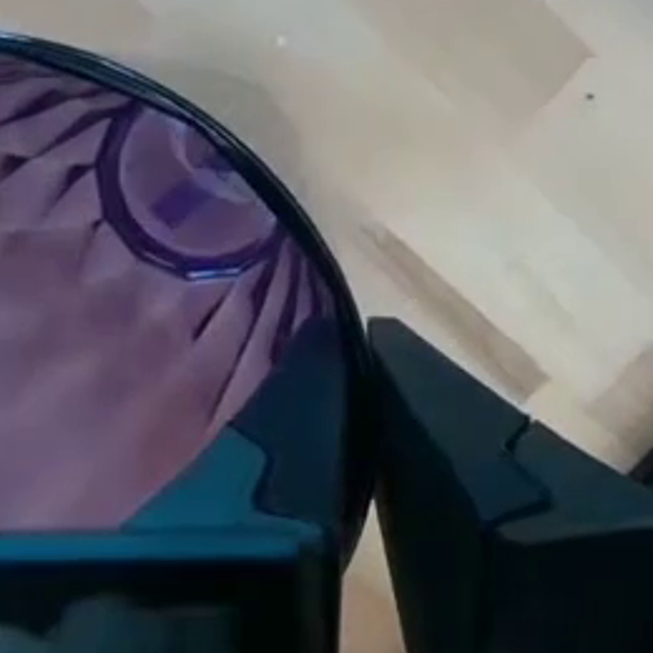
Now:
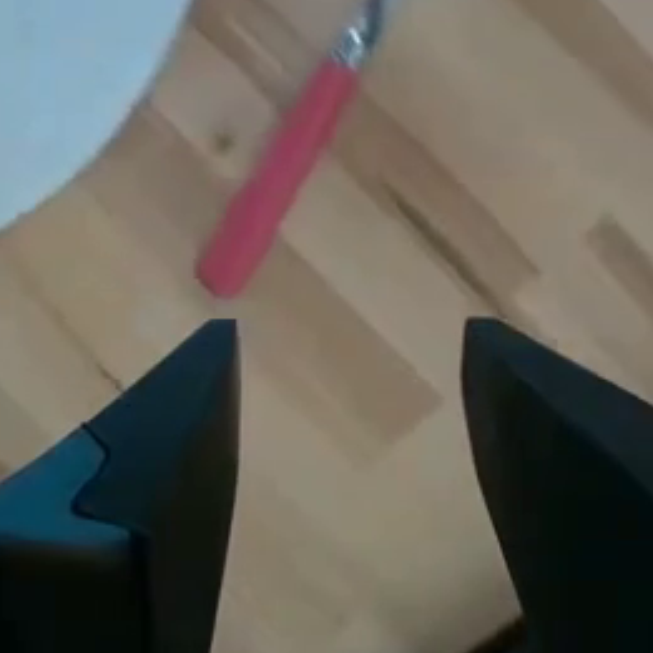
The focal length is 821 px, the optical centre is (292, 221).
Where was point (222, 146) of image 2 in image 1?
out of view
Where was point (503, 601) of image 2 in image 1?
out of view
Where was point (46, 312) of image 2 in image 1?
out of view
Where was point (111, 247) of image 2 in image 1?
out of view
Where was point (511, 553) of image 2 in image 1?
on the gripper
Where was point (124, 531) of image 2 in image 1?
on the gripper
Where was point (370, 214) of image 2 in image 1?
out of view
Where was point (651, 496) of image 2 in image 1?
on the gripper
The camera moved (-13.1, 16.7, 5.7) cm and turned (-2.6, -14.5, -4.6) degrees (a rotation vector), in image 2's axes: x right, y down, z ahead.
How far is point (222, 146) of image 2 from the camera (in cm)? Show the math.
Same point in image 1: out of view, so can't triangulate
Depth ≈ 29.2 cm
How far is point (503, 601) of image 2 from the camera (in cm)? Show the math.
Same point in image 1: out of view, so can't triangulate
Depth ≈ 30.5 cm
